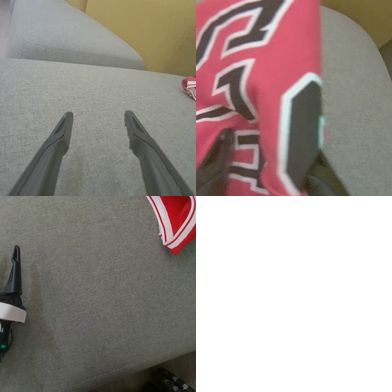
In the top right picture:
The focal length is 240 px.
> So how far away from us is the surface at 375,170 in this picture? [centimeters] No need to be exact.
25
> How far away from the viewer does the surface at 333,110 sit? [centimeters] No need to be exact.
26
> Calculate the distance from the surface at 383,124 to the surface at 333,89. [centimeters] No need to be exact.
7
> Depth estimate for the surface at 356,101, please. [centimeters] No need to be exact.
28
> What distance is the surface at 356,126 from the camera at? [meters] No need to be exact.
0.27
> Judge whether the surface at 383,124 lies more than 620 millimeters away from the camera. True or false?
False
